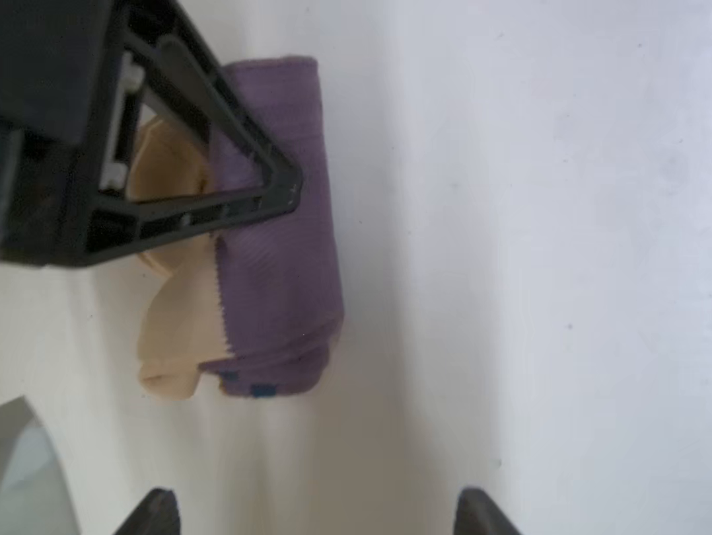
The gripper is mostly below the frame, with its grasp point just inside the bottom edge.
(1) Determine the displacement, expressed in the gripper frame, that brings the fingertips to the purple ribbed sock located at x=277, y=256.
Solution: left by 1.2 cm; up by 2.5 cm; forward by 6.8 cm
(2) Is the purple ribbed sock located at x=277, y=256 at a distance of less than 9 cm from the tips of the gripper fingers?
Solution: yep
